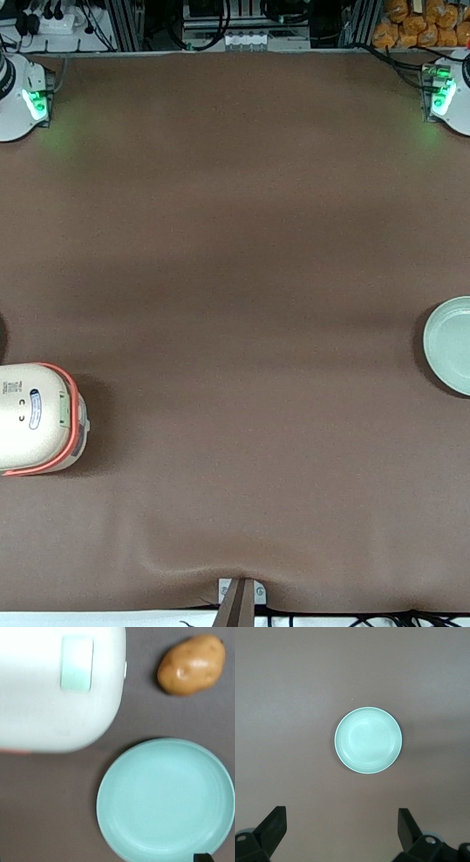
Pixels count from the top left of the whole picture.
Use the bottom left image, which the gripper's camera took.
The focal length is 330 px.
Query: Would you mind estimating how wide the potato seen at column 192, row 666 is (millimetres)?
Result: Best guess: 90 millimetres.
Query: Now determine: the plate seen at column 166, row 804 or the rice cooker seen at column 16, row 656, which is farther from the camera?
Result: It would be the plate.
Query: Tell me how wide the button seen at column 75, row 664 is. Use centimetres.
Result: It's about 3 centimetres across.
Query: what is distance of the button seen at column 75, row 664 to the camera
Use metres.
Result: Roughly 0.27 metres.
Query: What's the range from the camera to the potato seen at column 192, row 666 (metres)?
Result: Depth: 0.40 metres.
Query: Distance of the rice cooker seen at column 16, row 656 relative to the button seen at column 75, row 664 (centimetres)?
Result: Estimated: 5 centimetres.
